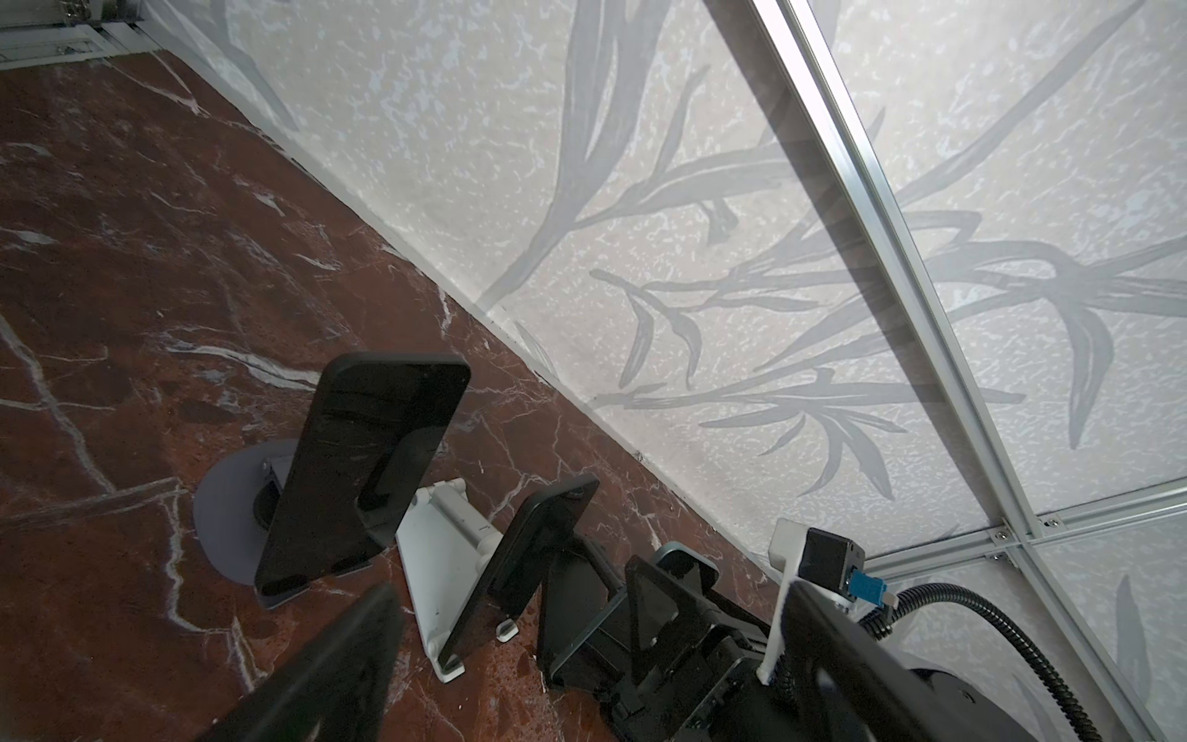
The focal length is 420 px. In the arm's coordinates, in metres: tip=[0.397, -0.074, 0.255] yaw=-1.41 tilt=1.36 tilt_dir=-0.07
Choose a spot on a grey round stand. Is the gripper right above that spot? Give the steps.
Grey round stand: pixel (221, 507)
Spot straight below the gripper: (228, 731)
Offset right in the image: about -0.054 m
Offset up in the image: about 0.091 m
Image right, in the arm's axes = (cos(yaw), sin(yaw)) = (cos(-1.41), sin(-1.41)) = (0.160, -0.987)
Image up, in the arm's axes = (-sin(yaw), cos(yaw)) = (0.987, 0.160)
Move = offset right * image right + offset up * image up = -0.054 * (0.160, -0.987) + 0.091 * (0.987, 0.160) = (0.081, 0.068) m
New position = tip + move = (0.397, -0.074) + (0.081, 0.068) = (0.478, -0.006) m
Distance to move = sqrt(0.081^2 + 0.068^2) = 0.106 m
Lined up (within 0.02 m)? 0.106 >= 0.02, so no
